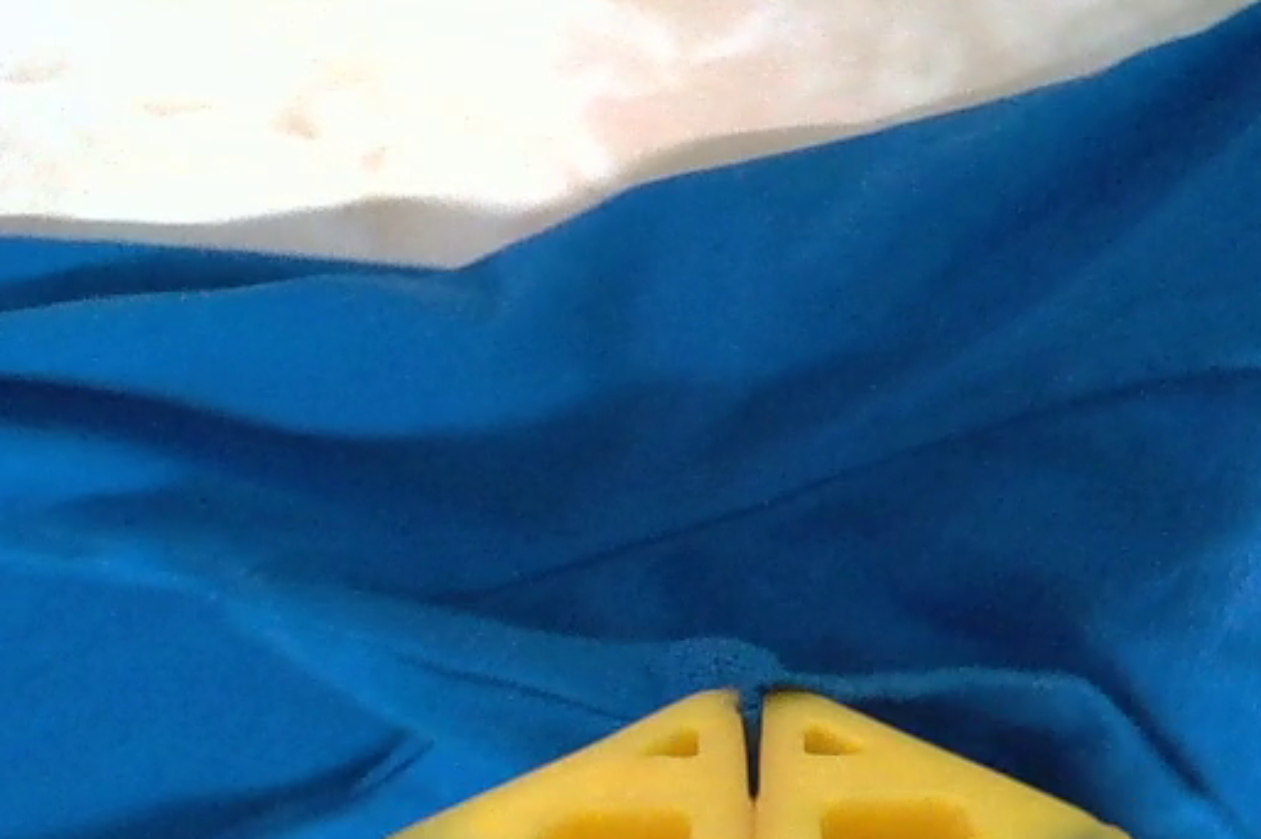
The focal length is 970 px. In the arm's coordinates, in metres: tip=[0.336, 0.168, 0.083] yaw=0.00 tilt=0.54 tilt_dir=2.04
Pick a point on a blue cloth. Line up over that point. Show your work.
Blue cloth: pixel (1068, 425)
Spot straight below the gripper: (843, 614)
Offset right in the image ≈ 0.034 m
Offset up in the image ≈ 0.030 m
Image right, in the arm's axes = (cos(yaw), sin(yaw)) = (cos(0.00), sin(0.00)) = (1.000, 0.000)
Image up, in the arm's axes = (-sin(yaw), cos(yaw)) = (0.000, 1.000)
Move = offset right × image right + offset up × image up = 0.034 × (1.000, 0.000) + 0.030 × (0.000, 1.000) = (0.034, 0.030) m
Target = tip + move = (0.336, 0.168) + (0.034, 0.030) = (0.370, 0.198) m
Distance to move = √(0.034² + 0.030²) = 0.045 m
Lined up to begin with (within 0.02 m)? 0.045 ≥ 0.02, so no
